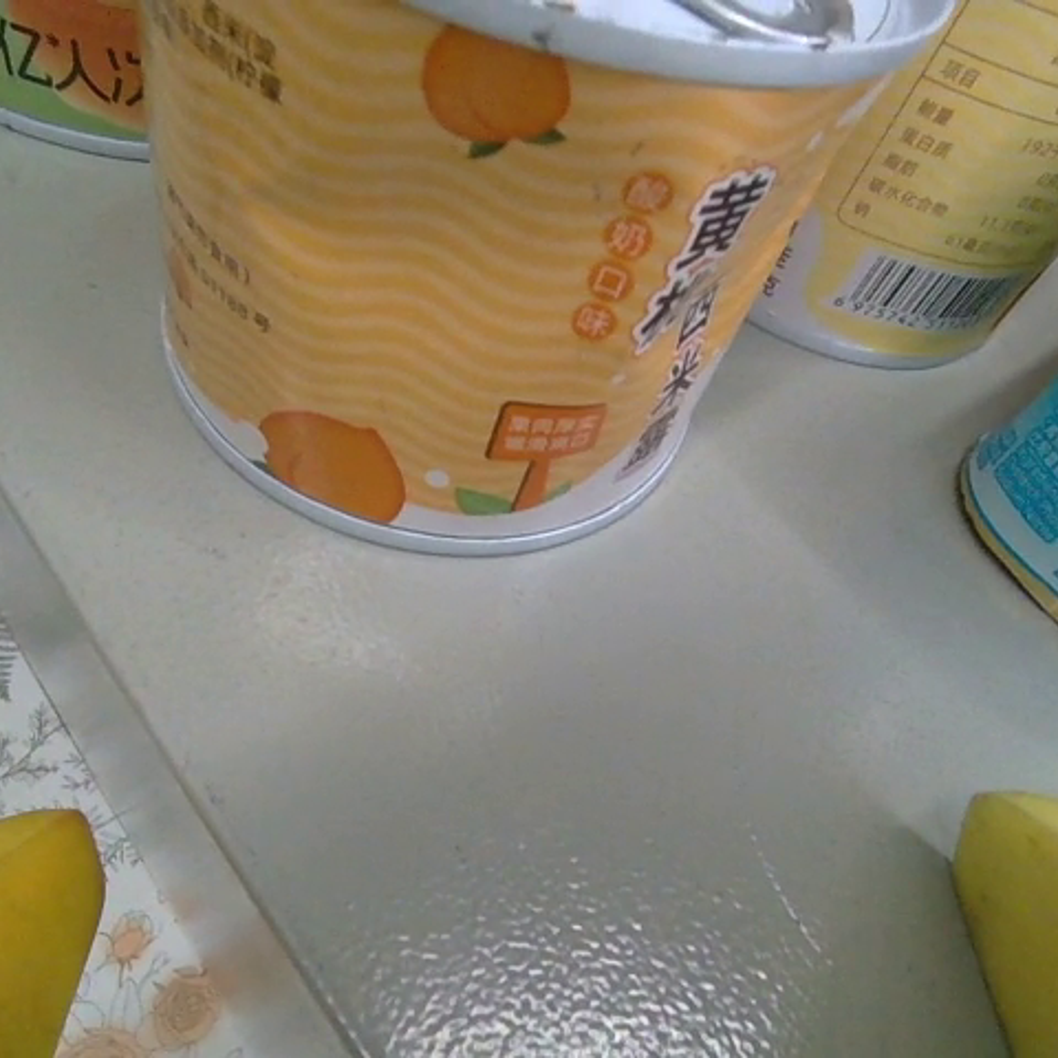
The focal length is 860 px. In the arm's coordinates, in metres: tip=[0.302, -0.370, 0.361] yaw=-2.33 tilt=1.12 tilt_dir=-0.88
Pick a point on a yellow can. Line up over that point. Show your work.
Yellow can: at (1015, 131)
Spot straight below the gripper: (526, 844)
Offset right in the image ≈ 0.053 m
Offset up in the image ≈ 0.076 m
Image right, in the arm's axes = (cos(yaw), sin(yaw)) = (cos(-2.33), sin(-2.33)) = (-0.688, -0.725)
Image up, in the arm's axes = (-sin(yaw), cos(yaw)) = (0.725, -0.688)
Move = offset right * image right + offset up * image up = 0.053 * (-0.688, -0.725) + 0.076 * (0.725, -0.688) = (0.019, -0.091) m
Goal = tip + move = (0.302, -0.370) + (0.019, -0.091) = (0.321, -0.461) m
Length of the move = sqrt(0.019^2 + (-0.091)^2) = 0.093 m
Already lined up (within 0.02 m)? 0.093 >= 0.02, so no
